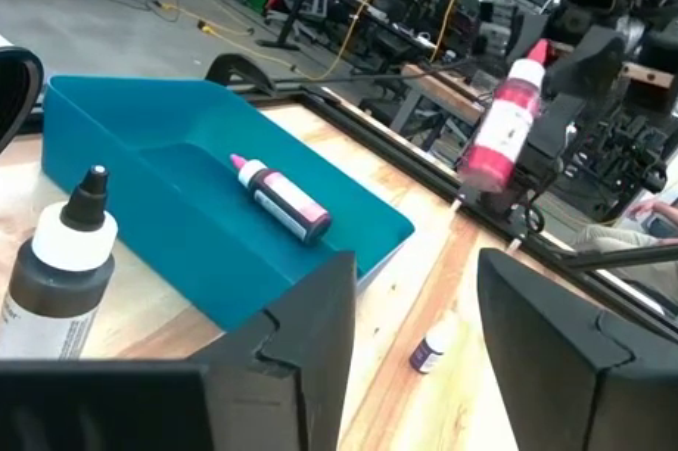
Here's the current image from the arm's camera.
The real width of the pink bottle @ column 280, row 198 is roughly 3.5 cm.
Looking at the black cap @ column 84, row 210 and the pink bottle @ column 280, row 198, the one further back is the pink bottle.
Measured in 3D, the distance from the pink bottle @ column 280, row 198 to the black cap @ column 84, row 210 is 25.7 cm.
